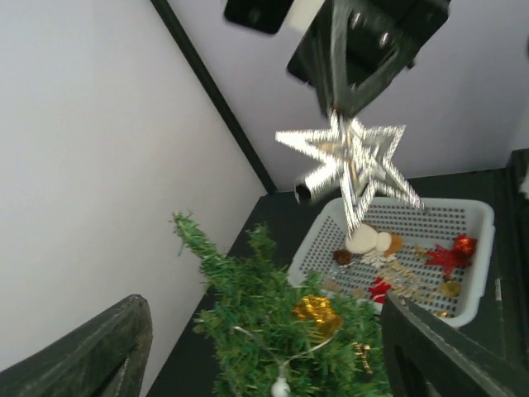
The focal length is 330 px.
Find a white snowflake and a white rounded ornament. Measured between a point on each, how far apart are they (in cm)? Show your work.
White snowflake: pixel (375, 258), depth ≈ 73.1 cm
White rounded ornament: pixel (362, 241), depth ≈ 74.7 cm
Gap across the image ≈ 4.4 cm
Depth gap = 74.7 − 73.1 = 1.6 cm
Distance = √(gap across the image² + depth gap²) = √(4.4² + 1.6²) = 4.7 cm
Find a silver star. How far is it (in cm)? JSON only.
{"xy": [355, 153], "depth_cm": 16.8}
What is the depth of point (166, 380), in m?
0.761
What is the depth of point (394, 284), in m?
0.661
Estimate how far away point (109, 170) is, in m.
0.729
